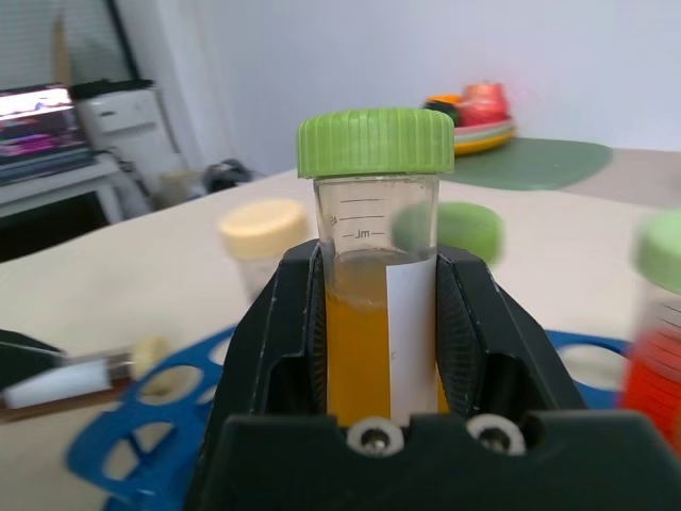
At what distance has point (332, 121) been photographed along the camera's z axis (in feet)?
0.249

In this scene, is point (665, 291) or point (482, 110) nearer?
point (665, 291)

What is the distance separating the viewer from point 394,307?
0.274 feet

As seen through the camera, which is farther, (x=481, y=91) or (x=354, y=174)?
(x=481, y=91)

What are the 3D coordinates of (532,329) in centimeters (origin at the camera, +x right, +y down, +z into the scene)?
(3.2, 1.2, 6.8)

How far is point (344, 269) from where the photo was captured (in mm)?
86

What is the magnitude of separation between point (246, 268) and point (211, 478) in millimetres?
101

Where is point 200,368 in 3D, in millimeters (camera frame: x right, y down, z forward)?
(-61, 52, 191)

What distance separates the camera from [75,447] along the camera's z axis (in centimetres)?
15.5

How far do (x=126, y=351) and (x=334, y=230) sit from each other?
210 millimetres

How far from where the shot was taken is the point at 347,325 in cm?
8.6

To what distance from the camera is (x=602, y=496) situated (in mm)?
48

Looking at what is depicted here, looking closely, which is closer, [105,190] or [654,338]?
[654,338]

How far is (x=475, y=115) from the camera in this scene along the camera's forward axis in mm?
619

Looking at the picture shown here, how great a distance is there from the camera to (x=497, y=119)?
2.050 feet

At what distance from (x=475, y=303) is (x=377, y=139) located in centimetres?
3.3

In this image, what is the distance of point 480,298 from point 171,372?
0.176 m
